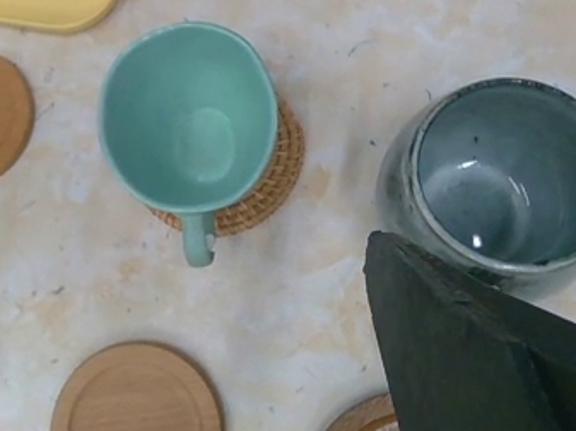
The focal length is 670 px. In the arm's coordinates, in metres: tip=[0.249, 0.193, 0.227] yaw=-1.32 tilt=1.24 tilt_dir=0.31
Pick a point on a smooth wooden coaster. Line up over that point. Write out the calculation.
Smooth wooden coaster: pixel (137, 421)
Where the gripper would land: (257, 340)
Error right in the picture: about -0.062 m
Error up in the picture: about -0.040 m
Picture right, in the arm's axes = (cos(yaw), sin(yaw)) = (cos(-1.32), sin(-1.32)) = (0.248, -0.969)
Picture up, in the arm's axes = (-sin(yaw), cos(yaw)) = (0.969, 0.248)
Move = error right * picture right + error up * picture up = -0.062 * (0.248, -0.969) + (-0.040) * (0.969, 0.248) = (-0.054, 0.050) m
Goal = tip + move = (0.249, 0.193) + (-0.054, 0.050) = (0.195, 0.243) m
Distance to move = sqrt((-0.054)^2 + 0.050^2) = 0.074 m
Lined up to begin with (within 0.02 m)? 0.074 >= 0.02, so no
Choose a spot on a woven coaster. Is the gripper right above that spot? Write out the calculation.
Woven coaster: pixel (277, 190)
Where the gripper would land: (257, 340)
Error right in the picture: about 0.014 m
Error up in the picture: about 0.077 m
Picture right, in the arm's axes = (cos(yaw), sin(yaw)) = (cos(-1.32), sin(-1.32)) = (0.248, -0.969)
Picture up, in the arm's axes = (-sin(yaw), cos(yaw)) = (0.969, 0.248)
Move = error right * picture right + error up * picture up = 0.014 * (0.248, -0.969) + 0.077 * (0.969, 0.248) = (0.078, 0.006) m
Goal = tip + move = (0.249, 0.193) + (0.078, 0.006) = (0.327, 0.199) m
Distance to move = sqrt(0.078^2 + 0.006^2) = 0.078 m
Lined up (within 0.02 m)? 0.078 >= 0.02, so no
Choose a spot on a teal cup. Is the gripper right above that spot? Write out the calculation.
Teal cup: pixel (187, 118)
Where the gripper would land: (257, 340)
Error right in the picture: about -0.034 m
Error up in the picture: about 0.117 m
Picture right, in the arm's axes = (cos(yaw), sin(yaw)) = (cos(-1.32), sin(-1.32)) = (0.248, -0.969)
Picture up, in the arm's axes = (-sin(yaw), cos(yaw)) = (0.969, 0.248)
Move = error right * picture right + error up * picture up = -0.034 * (0.248, -0.969) + 0.117 * (0.969, 0.248) = (0.105, 0.062) m
Goal = tip + move = (0.249, 0.193) + (0.105, 0.062) = (0.354, 0.255) m
Distance to move = sqrt(0.105^2 + 0.062^2) = 0.122 m
Lined up (within 0.02 m)? 0.122 >= 0.02, so no
